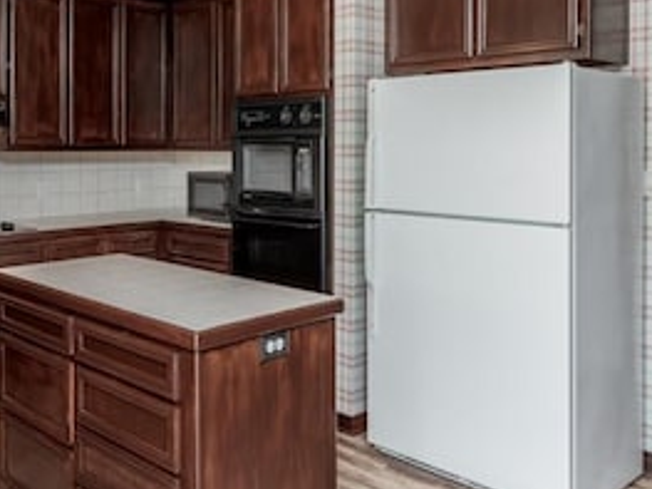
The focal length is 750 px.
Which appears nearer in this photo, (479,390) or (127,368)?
(127,368)

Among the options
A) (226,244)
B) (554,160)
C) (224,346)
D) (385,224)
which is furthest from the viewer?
(226,244)

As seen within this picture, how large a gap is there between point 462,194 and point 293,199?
0.91m

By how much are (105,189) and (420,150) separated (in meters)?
2.67

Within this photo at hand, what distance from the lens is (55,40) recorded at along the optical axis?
13.9ft

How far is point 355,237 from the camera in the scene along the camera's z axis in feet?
12.2

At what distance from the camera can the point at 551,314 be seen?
2992 millimetres

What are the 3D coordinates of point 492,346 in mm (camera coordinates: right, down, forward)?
(619, 377, 3170)

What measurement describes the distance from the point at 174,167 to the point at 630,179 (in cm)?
319

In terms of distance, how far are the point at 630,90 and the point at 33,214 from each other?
3.44m

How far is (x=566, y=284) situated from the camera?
116 inches

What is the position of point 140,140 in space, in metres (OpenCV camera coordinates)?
(-1.23, -0.68, 4.80)

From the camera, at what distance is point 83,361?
236 cm

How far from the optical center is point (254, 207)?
3.92m

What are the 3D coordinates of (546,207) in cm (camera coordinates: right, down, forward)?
(78, -15, 294)

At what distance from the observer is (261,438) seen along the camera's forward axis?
2.23m

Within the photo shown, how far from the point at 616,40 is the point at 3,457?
2.97 m

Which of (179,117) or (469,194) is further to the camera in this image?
(179,117)

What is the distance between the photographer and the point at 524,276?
3.04 m

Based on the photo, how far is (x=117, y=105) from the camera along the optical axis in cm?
465

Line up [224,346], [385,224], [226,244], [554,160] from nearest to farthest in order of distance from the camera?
[224,346] → [554,160] → [385,224] → [226,244]

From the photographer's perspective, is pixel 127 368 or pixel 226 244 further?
pixel 226 244

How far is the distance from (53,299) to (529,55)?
83.5 inches
